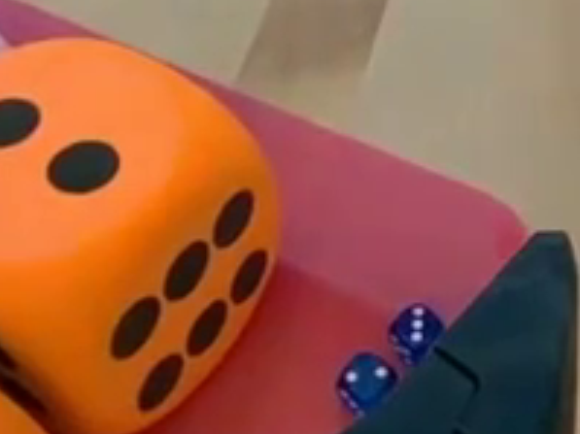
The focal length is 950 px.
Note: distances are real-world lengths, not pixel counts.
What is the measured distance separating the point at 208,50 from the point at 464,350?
31.7 cm

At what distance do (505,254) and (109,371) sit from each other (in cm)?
12.5

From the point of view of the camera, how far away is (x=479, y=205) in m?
0.304

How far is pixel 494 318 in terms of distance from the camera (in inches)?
3.18

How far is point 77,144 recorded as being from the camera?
0.243 meters

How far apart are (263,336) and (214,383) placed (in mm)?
19

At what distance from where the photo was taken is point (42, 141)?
0.803 ft

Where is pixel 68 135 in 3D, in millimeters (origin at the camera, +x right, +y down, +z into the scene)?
(-52, -21, 245)

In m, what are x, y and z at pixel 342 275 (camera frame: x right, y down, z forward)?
(0.017, 0.018, 0.297)

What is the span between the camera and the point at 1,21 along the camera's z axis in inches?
15.35

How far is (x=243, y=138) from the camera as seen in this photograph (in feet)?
0.840

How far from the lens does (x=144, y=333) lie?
24.5 cm

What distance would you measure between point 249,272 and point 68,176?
0.060 metres

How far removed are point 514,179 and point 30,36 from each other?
0.629 feet

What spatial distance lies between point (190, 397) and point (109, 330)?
60mm

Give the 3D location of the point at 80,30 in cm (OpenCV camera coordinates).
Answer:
(-7.9, -7.3, 38.6)

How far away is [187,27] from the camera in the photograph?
1.276 feet

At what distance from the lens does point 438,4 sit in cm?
38.1
